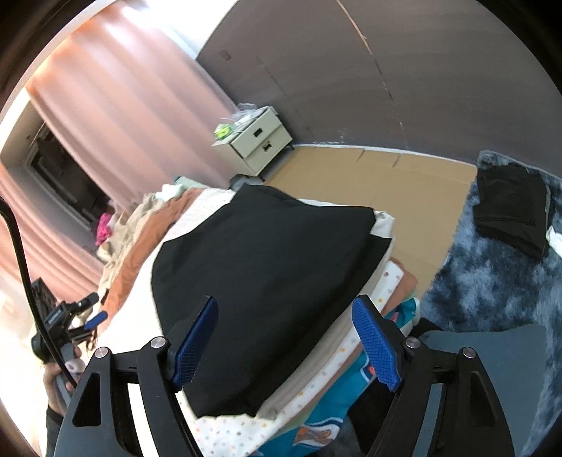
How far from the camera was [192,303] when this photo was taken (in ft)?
0.799

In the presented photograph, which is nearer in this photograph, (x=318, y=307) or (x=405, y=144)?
(x=318, y=307)

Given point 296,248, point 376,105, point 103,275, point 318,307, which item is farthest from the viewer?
point 103,275

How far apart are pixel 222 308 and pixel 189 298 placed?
2.71 inches

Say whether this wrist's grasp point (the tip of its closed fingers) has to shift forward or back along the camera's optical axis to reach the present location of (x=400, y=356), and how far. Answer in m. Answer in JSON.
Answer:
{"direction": "back", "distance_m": 0.065}

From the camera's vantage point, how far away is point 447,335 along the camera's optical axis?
319mm

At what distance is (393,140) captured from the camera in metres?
0.913

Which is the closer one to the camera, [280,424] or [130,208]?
[280,424]

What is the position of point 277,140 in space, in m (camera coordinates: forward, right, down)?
(1.417, -0.048, -0.717)

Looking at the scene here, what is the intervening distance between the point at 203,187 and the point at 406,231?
0.876 m

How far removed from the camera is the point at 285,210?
0.269m

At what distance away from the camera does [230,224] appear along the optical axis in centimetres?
32.1

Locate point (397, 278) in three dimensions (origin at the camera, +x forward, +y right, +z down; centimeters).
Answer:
(27.2, 15.9, 5.2)

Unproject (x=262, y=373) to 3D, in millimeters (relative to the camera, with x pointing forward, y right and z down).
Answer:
(160, -19, 111)

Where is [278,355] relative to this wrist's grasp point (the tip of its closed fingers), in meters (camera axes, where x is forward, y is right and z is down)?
(0.038, -0.006, 0.061)

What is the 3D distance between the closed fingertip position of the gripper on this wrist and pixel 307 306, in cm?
6.0

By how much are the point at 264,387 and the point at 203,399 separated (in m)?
0.057

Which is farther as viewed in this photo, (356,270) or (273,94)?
(273,94)

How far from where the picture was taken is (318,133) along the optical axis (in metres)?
1.286

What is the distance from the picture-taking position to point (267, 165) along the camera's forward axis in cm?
151.5

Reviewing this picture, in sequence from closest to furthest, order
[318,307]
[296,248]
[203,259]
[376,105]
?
[318,307] → [296,248] → [203,259] → [376,105]

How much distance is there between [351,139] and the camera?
44.57 inches

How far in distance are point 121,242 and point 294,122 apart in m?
1.438

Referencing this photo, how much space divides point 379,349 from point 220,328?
164 millimetres

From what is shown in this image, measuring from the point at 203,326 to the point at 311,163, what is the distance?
1.346 meters

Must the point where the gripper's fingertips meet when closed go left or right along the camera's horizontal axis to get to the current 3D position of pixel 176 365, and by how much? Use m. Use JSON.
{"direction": "left", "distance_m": 0.040}

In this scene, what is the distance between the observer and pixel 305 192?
118.0cm
